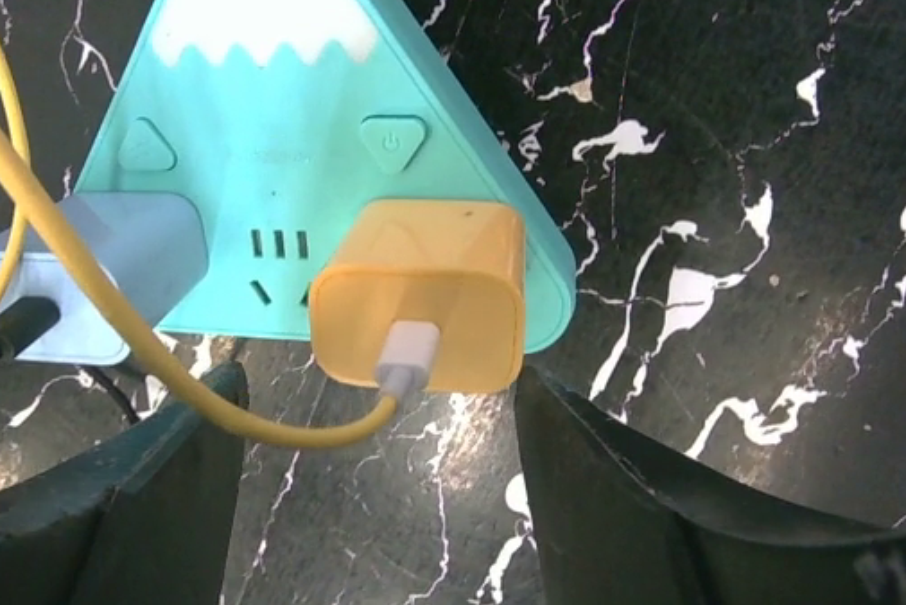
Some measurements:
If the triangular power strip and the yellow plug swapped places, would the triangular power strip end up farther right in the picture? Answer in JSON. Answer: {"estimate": "yes"}
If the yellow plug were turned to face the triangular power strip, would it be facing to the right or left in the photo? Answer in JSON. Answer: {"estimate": "left"}
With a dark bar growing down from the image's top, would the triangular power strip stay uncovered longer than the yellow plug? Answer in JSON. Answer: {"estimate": "no"}
